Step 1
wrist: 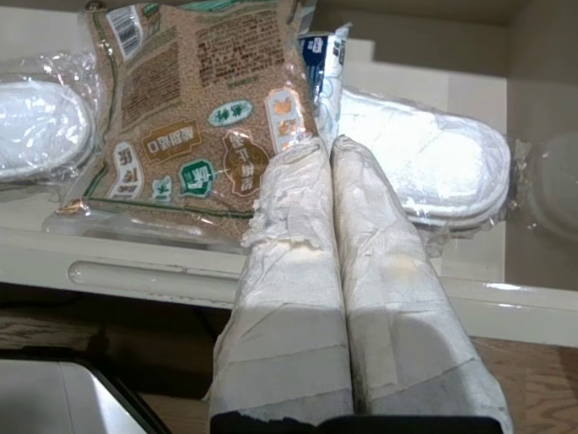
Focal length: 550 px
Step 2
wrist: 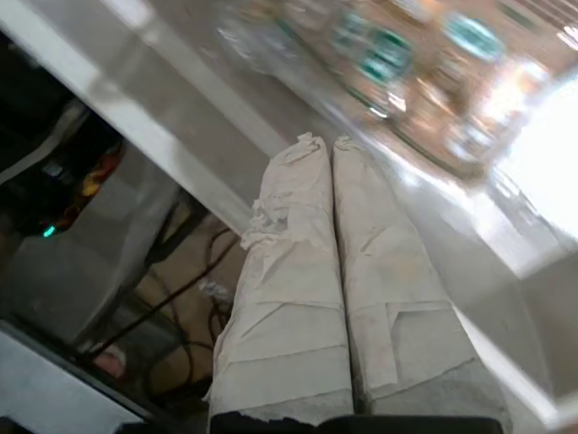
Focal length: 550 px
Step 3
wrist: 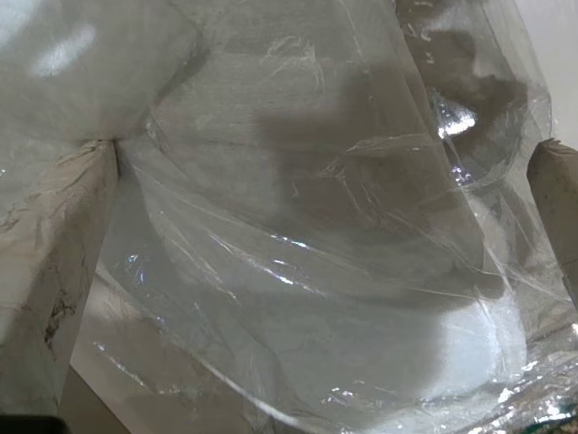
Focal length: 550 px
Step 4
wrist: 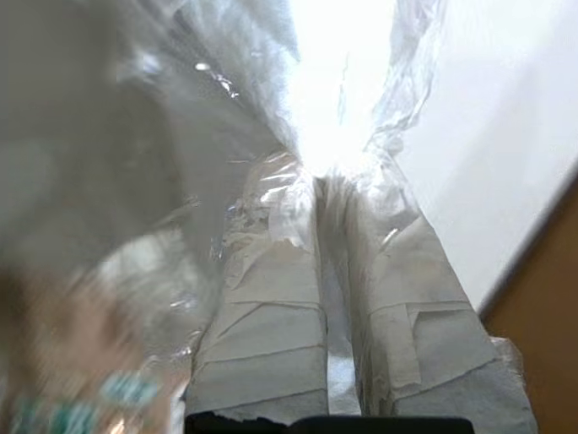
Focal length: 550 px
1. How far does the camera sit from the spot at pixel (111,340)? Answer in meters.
0.348 m
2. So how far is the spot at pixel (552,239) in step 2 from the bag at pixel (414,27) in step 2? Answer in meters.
0.260 m
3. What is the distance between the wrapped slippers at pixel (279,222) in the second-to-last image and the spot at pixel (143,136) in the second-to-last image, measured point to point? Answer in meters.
0.088 m
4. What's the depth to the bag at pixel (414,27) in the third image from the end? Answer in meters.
0.341 m
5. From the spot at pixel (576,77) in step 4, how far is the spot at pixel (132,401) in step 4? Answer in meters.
0.320 m
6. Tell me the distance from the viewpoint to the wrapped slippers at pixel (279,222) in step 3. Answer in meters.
0.242 m
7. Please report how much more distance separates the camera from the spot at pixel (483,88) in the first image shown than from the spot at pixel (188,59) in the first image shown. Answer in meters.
0.077 m
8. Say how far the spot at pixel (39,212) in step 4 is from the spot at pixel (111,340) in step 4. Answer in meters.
0.094 m
